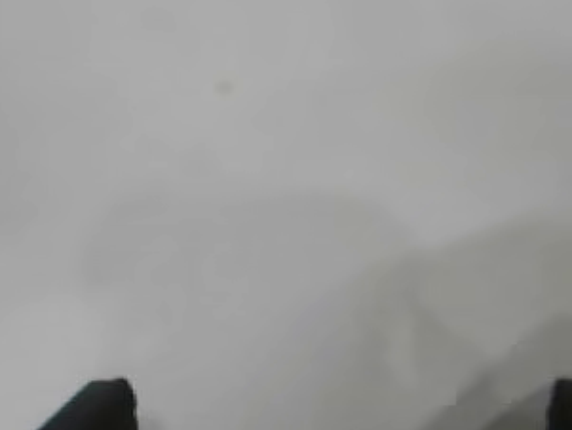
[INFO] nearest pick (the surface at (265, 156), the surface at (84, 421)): The surface at (84, 421)
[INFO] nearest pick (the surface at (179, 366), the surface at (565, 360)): The surface at (179, 366)
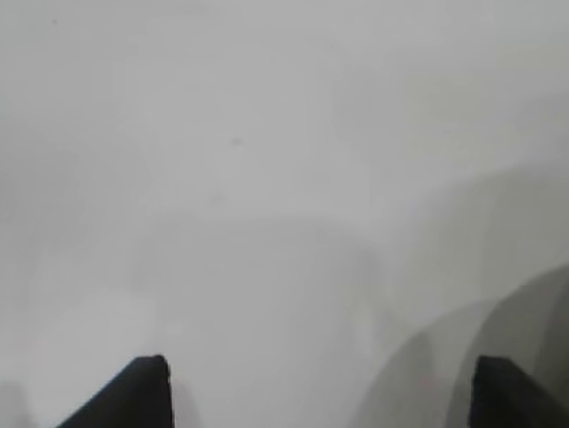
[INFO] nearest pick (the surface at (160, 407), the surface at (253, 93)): The surface at (160, 407)
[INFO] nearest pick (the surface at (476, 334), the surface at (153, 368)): The surface at (153, 368)
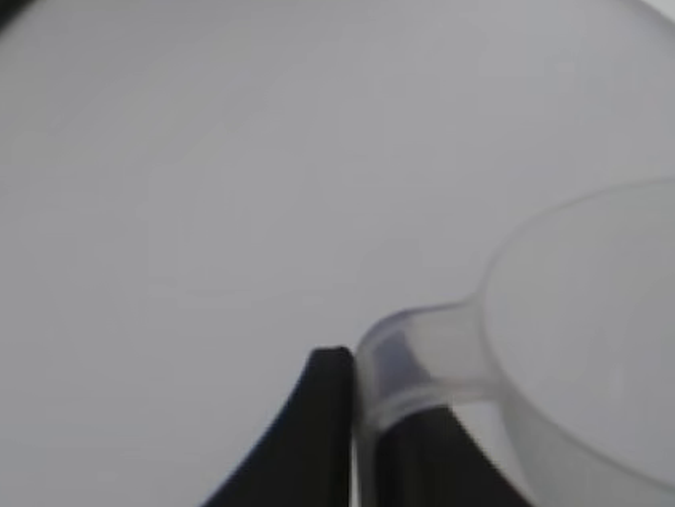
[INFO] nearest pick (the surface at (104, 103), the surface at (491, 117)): The surface at (491, 117)
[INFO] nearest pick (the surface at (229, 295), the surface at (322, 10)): The surface at (229, 295)
